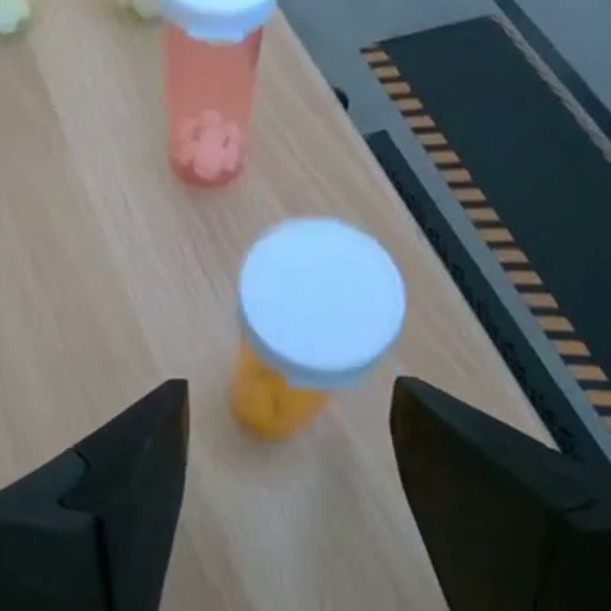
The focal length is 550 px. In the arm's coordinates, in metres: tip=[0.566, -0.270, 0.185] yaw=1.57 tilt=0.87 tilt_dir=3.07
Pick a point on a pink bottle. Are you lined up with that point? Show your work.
Pink bottle: pixel (213, 82)
Going straight down, the gripper lands at: (294, 401)
Error right in the picture: about -0.019 m
Error up in the picture: about 0.074 m
Picture right, in the arm's axes = (cos(yaw), sin(yaw)) = (cos(1.57), sin(1.57)) = (0.001, 1.000)
Picture up, in the arm's axes = (-sin(yaw), cos(yaw)) = (-1.000, 0.001)
Move = error right * picture right + error up * picture up = -0.019 * (0.001, 1.000) + 0.074 * (-1.000, 0.001) = (-0.074, -0.019) m
Goal = tip + move = (0.566, -0.270) + (-0.074, -0.019) = (0.492, -0.289) m
Length of the move = sqrt((-0.074)^2 + (-0.019)^2) = 0.076 m
Lined up (within 0.02 m)? 0.076 >= 0.02, so no
